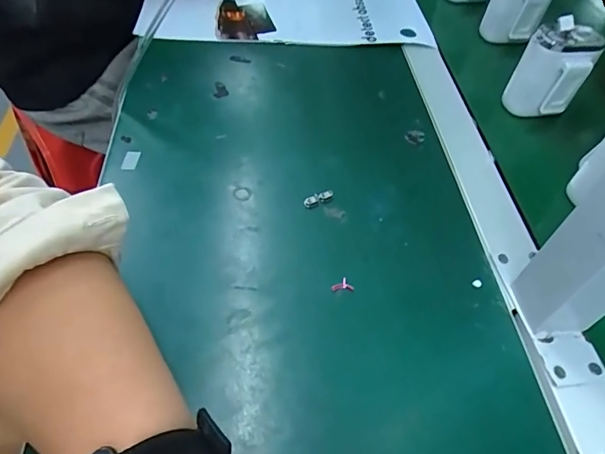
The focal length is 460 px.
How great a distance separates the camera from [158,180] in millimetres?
375

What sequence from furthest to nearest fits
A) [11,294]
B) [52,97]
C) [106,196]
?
[52,97] → [106,196] → [11,294]

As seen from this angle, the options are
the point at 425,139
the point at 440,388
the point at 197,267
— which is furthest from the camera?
the point at 425,139

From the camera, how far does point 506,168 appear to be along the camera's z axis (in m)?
0.492

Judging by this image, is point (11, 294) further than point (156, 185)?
No

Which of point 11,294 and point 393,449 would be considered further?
point 393,449

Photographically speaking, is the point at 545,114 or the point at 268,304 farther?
the point at 545,114

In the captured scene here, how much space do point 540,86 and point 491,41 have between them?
5.89 inches

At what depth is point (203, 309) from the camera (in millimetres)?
307

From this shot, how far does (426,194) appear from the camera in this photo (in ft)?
1.246

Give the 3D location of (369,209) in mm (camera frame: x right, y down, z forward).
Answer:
(54, -14, 367)

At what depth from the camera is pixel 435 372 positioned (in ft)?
0.942

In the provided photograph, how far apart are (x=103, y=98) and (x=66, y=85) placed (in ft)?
0.225

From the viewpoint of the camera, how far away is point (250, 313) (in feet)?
0.998

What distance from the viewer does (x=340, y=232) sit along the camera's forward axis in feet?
1.151

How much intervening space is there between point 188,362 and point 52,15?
0.520 metres

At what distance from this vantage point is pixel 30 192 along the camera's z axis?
253mm

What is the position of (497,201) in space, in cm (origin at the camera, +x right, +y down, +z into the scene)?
(16.5, -2.2, 38.9)

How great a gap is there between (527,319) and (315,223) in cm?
16.1

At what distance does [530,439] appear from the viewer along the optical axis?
27.0 centimetres

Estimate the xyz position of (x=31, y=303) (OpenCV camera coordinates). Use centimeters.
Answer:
(-12.9, 3.6, 22.0)

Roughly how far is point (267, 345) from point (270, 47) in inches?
13.45

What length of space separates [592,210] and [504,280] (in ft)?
0.316
